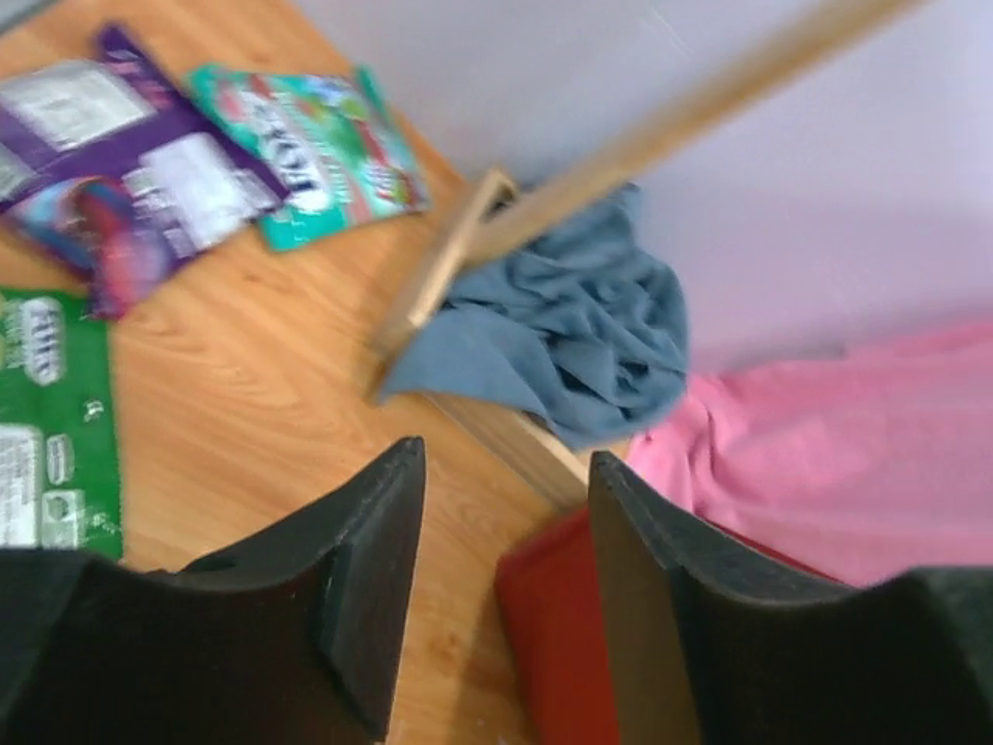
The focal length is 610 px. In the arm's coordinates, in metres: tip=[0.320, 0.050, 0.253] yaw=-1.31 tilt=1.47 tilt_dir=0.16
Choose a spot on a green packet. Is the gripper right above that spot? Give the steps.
Green packet: at (59, 469)
Going straight down, the gripper lands at: (150, 593)
Error right in the picture: about -0.060 m
Error up in the picture: about 0.042 m
Picture right, in the arm's axes = (cos(yaw), sin(yaw)) = (cos(-1.31), sin(-1.31)) = (0.258, -0.966)
Picture up, in the arm's axes = (-sin(yaw), cos(yaw)) = (0.966, 0.258)
Move = error right * picture right + error up * picture up = -0.060 * (0.258, -0.966) + 0.042 * (0.966, 0.258) = (0.025, 0.069) m
Goal = tip + move = (0.320, 0.050) + (0.025, 0.069) = (0.345, 0.119) m
Distance to move = sqrt(0.025^2 + 0.069^2) = 0.073 m
Lined up (within 0.02 m)? 0.073 >= 0.02, so no
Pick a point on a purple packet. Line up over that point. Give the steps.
Purple packet: at (121, 179)
Going straight down, the gripper lands at: (150, 593)
Error right in the picture: about -0.091 m
Error up in the picture: about 0.190 m
Picture right, in the arm's axes = (cos(yaw), sin(yaw)) = (cos(-1.31), sin(-1.31)) = (0.258, -0.966)
Picture up, in the arm's axes = (-sin(yaw), cos(yaw)) = (0.966, 0.258)
Move = error right * picture right + error up * picture up = -0.091 * (0.258, -0.966) + 0.190 * (0.966, 0.258) = (0.160, 0.137) m
Goal = tip + move = (0.320, 0.050) + (0.160, 0.137) = (0.480, 0.187) m
Distance to move = sqrt(0.160^2 + 0.137^2) = 0.211 m
Already lined up (within 0.02 m)? 0.211 >= 0.02, so no
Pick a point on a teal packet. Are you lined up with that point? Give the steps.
Teal packet: at (321, 131)
Going straight down, the gripper lands at: (150, 593)
Error right in the picture: about 0.007 m
Error up in the picture: about 0.336 m
Picture right, in the arm's axes = (cos(yaw), sin(yaw)) = (cos(-1.31), sin(-1.31)) = (0.258, -0.966)
Picture up, in the arm's axes = (-sin(yaw), cos(yaw)) = (0.966, 0.258)
Move = error right * picture right + error up * picture up = 0.007 * (0.258, -0.966) + 0.336 * (0.966, 0.258) = (0.326, 0.080) m
Goal = tip + move = (0.320, 0.050) + (0.326, 0.080) = (0.646, 0.130) m
Distance to move = sqrt(0.326^2 + 0.080^2) = 0.336 m
Lined up (within 0.02 m)? 0.336 >= 0.02, so no
